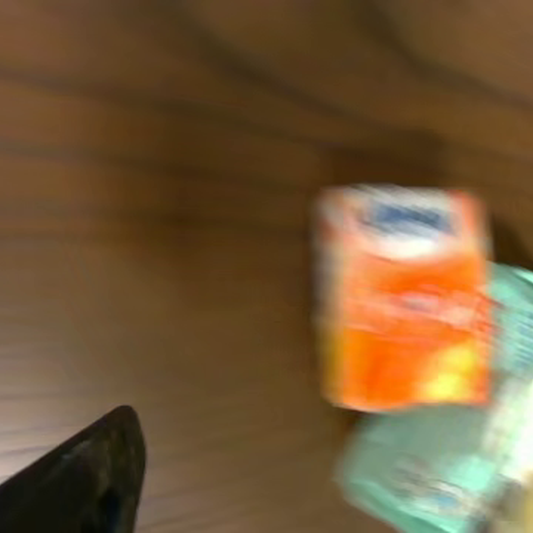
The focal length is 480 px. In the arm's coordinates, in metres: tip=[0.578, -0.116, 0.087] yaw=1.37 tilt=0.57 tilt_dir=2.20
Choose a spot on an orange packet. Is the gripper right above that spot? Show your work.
Orange packet: pixel (404, 311)
Going straight down, the gripper lands at: (240, 351)
Error right in the image ~ 0.051 m
Error up in the image ~ 0.017 m
Image right, in the arm's axes = (cos(yaw), sin(yaw)) = (cos(1.37), sin(1.37)) = (0.199, 0.980)
Image up, in the arm's axes = (-sin(yaw), cos(yaw)) = (-0.980, 0.199)
Move = error right * image right + error up * image up = 0.051 * (0.199, 0.980) + 0.017 * (-0.980, 0.199) = (-0.007, 0.053) m
Goal = tip + move = (0.578, -0.116) + (-0.007, 0.053) = (0.571, -0.063) m
Distance to move = sqrt((-0.007)**2 + 0.053**2) = 0.053 m
Lined up (within 0.02 m)? 0.053 >= 0.02, so no
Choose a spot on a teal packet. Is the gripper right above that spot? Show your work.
Teal packet: pixel (427, 456)
Going straight down, the gripper lands at: (240, 351)
Error right in the image ~ 0.071 m
Error up in the image ~ -0.044 m
Image right, in the arm's axes = (cos(yaw), sin(yaw)) = (cos(1.37), sin(1.37)) = (0.199, 0.980)
Image up, in the arm's axes = (-sin(yaw), cos(yaw)) = (-0.980, 0.199)
Move = error right * image right + error up * image up = 0.071 * (0.199, 0.980) + (-0.044) * (-0.980, 0.199) = (0.057, 0.061) m
Goal = tip + move = (0.578, -0.116) + (0.057, 0.061) = (0.635, -0.055) m
Distance to move = sqrt(0.057**2 + 0.061**2) = 0.083 m
Lined up (within 0.02 m)? 0.083 >= 0.02, so no
